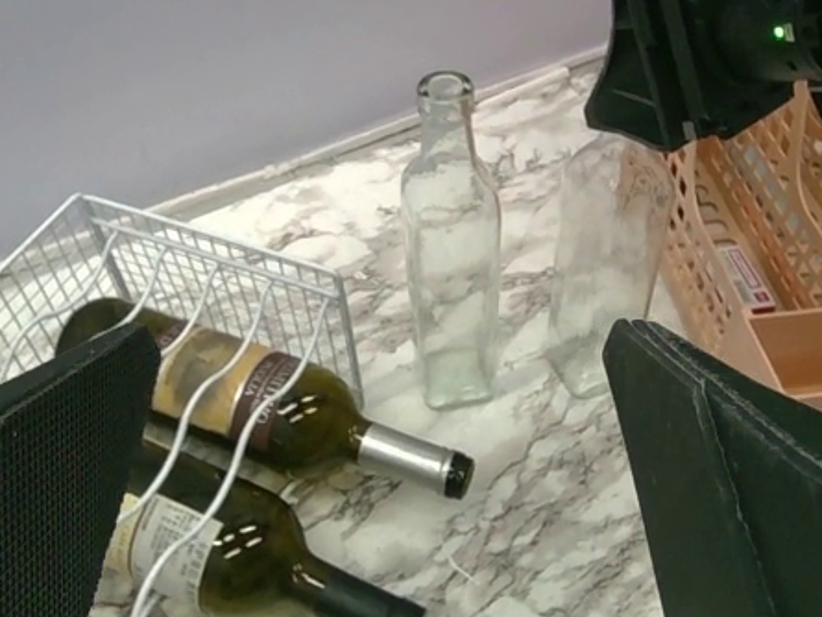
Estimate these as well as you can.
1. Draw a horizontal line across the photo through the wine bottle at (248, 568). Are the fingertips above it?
yes
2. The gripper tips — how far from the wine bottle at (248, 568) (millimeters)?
about 341 millimetres
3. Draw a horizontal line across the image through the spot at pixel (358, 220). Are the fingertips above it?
no
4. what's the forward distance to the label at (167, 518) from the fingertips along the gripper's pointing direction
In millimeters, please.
about 84 millimetres
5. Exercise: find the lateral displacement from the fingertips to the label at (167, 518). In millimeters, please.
132 millimetres to the left
